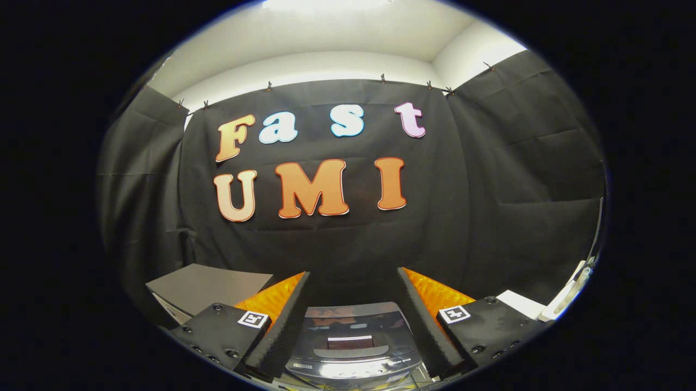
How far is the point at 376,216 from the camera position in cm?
91.6

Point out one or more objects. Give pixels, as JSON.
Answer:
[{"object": "washing machine", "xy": [356, 347]}]

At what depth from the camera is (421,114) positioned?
1026 millimetres

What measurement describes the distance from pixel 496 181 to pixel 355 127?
0.999 meters

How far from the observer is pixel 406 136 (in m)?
0.986

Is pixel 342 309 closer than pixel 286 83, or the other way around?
pixel 342 309

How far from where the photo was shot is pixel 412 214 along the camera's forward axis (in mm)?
941

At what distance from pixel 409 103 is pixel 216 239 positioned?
161.2 centimetres

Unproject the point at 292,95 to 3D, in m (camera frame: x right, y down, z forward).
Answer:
(-0.404, -0.840, 0.952)

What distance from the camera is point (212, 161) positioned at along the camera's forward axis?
33.80 inches

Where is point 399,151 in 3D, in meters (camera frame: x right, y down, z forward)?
(0.280, -0.344, 0.969)

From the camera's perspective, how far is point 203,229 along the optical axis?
0.816 metres

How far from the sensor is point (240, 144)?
0.887 metres

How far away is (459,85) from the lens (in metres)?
1.078

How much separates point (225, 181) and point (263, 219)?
37.0 centimetres

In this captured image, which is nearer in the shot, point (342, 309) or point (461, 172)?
point (342, 309)

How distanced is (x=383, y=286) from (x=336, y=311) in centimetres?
41.0
